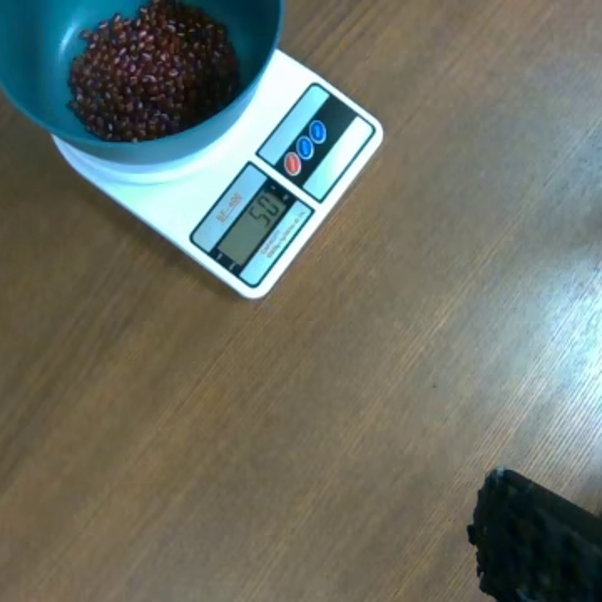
the bowl near x=29, y=27 gripper-relative location: Left 124 mm, up 77 mm, forward 297 mm
